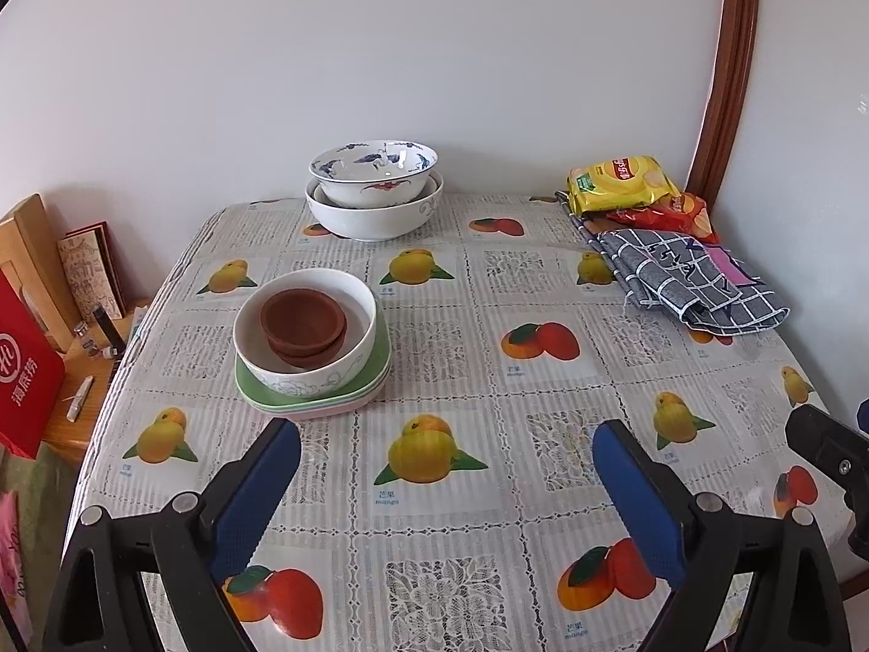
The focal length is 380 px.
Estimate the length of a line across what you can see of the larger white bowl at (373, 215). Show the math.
True size ≈ 16.5 cm
Edges: (311, 212), (437, 205)
Size in the image = √((437 - 311)² + (212 - 205)²) = 126 px
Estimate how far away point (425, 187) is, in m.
0.525
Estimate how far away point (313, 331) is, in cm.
30.5
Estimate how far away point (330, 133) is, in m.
0.554
